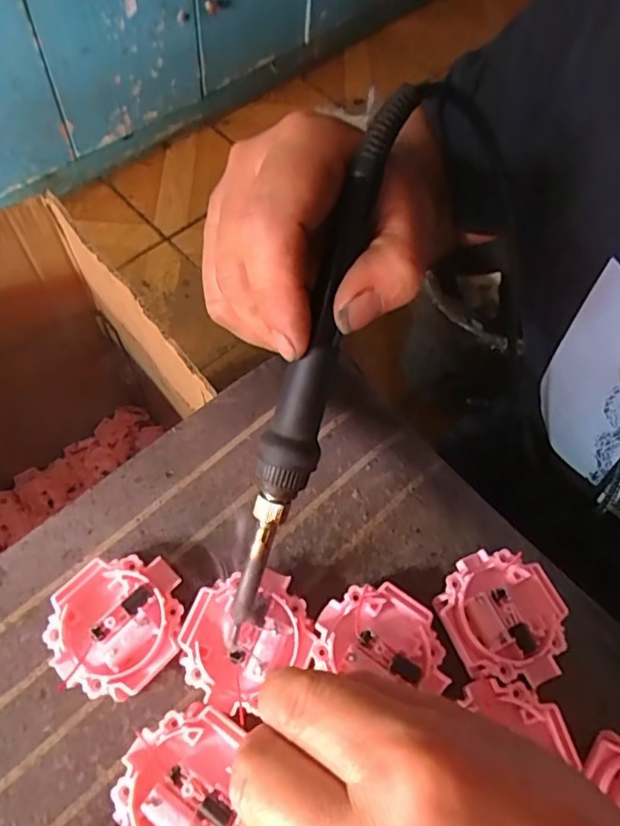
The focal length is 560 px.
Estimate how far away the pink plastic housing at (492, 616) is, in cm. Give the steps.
Opposite edges: (504, 549), (504, 683)
Real size: about 5.8 cm
Apparent size = 683 - 549 = 134 px
Depth = focal length * real size / apparent size = 560 * 5.8 / 134 = 24.2 cm
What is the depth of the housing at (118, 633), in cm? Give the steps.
Opposite edges: (116, 559), (116, 702)
Real size: about 5.9 cm
Apparent size = 702 - 559 = 143 px
Depth = focal length * real size / apparent size = 560 * 5.9 / 143 = 23.1 cm
